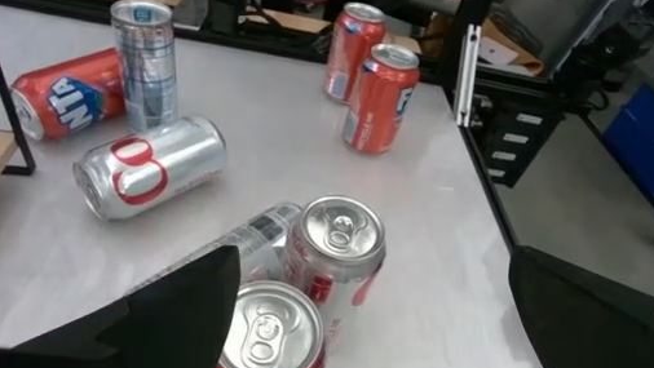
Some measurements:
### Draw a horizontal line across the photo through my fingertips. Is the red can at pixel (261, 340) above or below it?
below

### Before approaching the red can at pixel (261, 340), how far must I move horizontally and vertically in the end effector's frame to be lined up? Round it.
4 centimetres to the left / 8 centimetres down

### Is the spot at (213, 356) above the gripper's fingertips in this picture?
no

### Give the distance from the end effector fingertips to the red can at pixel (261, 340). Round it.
11 centimetres

